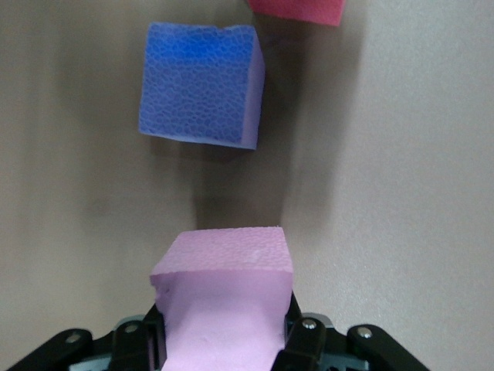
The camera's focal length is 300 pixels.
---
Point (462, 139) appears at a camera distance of 0.19 meters.
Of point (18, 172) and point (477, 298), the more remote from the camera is point (18, 172).
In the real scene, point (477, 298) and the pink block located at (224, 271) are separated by 0.17 meters, point to point.
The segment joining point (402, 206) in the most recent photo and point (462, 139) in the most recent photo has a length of 0.05 meters.
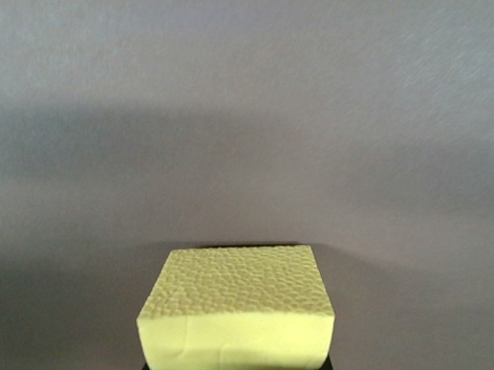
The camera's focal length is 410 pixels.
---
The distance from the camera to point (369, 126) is 0.17 meters.
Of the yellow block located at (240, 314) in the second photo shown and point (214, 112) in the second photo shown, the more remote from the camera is point (214, 112) in the second photo shown.
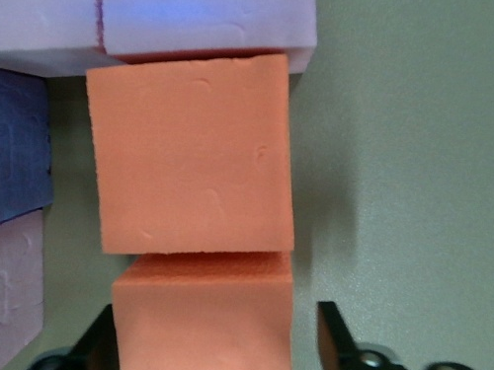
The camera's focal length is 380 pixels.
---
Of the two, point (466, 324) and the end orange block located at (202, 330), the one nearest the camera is the end orange block located at (202, 330).
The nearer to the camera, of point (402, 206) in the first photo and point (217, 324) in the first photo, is point (217, 324) in the first photo.
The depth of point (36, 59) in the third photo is 0.13 meters.
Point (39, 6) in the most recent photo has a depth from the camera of 0.11 meters.
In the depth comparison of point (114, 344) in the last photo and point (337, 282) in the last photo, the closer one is point (114, 344) in the last photo.
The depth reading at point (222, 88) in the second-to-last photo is 0.18 meters.
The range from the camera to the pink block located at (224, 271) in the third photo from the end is 0.13 meters.
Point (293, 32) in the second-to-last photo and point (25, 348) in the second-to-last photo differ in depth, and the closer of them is point (293, 32) in the second-to-last photo.
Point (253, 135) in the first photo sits 0.19 meters from the camera.
